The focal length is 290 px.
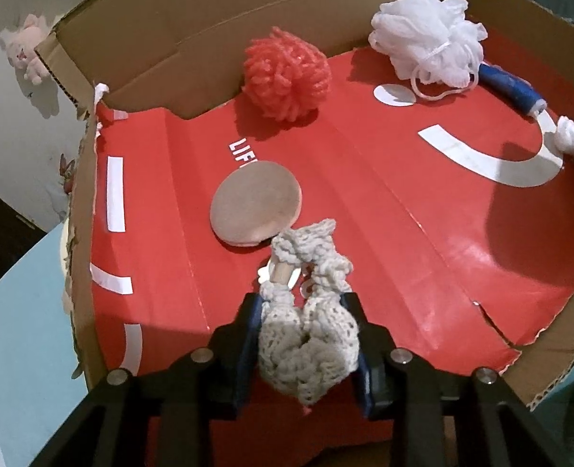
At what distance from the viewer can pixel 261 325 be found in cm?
9.9

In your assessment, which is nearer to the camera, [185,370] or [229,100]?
[185,370]

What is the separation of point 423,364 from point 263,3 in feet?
0.743

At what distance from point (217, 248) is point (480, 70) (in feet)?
0.766

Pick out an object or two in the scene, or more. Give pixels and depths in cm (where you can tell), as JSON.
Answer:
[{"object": "tabletop", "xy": [24, 326]}, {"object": "red cardboard tray", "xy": [442, 240], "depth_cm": 12.7}]

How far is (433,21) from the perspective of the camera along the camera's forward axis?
13.8cm

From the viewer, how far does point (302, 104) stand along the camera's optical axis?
0.163 metres

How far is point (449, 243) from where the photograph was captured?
0.125 metres

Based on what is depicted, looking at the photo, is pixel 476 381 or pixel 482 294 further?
pixel 482 294

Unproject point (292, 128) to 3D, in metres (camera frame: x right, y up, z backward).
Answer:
(0.003, 0.069, -0.182)

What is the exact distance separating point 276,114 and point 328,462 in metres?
0.185

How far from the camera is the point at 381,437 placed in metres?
0.089

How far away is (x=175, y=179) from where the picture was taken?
0.527 feet

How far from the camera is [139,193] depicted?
0.488 ft

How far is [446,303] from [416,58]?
15.0 centimetres

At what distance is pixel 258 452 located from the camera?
0.296 feet

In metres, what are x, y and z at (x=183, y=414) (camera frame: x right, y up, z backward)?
(-0.025, -0.042, -0.055)

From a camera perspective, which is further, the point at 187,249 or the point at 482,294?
the point at 187,249
